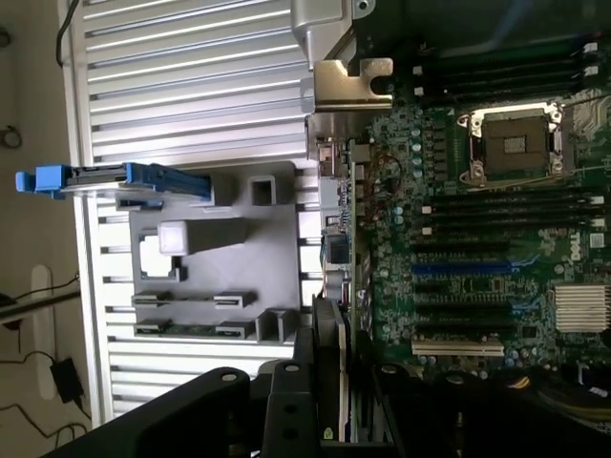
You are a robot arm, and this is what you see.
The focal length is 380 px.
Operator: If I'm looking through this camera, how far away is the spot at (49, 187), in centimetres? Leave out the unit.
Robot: 32
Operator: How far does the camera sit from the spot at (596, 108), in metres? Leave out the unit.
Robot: 0.34
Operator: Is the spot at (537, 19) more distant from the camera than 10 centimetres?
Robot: Yes
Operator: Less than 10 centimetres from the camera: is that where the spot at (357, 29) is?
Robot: No
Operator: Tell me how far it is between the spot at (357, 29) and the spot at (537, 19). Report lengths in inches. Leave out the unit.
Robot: 7
